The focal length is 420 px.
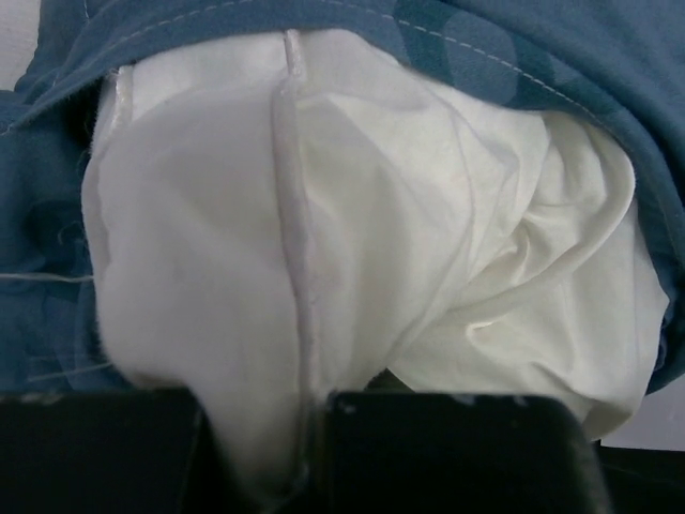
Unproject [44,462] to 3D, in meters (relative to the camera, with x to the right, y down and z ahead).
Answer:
(-0.021, 0.014, 0.030)

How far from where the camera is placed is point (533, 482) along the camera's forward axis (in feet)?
0.095

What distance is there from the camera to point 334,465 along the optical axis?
0.030 metres

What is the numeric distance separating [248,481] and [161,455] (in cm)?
2.3

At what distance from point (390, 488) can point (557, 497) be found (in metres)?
0.011

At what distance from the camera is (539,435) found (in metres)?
0.031

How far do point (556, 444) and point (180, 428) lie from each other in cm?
2.8

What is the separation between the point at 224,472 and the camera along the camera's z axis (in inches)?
1.59

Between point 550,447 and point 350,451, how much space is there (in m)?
0.015

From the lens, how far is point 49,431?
0.031 meters

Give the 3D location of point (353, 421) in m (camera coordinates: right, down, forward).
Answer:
(0.001, 0.012, 0.032)

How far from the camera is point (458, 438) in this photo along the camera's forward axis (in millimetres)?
31

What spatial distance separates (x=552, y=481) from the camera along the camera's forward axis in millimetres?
29

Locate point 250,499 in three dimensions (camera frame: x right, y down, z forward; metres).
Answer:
(-0.011, 0.029, 0.051)

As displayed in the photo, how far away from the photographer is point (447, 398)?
0.108ft

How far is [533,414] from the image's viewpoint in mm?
32
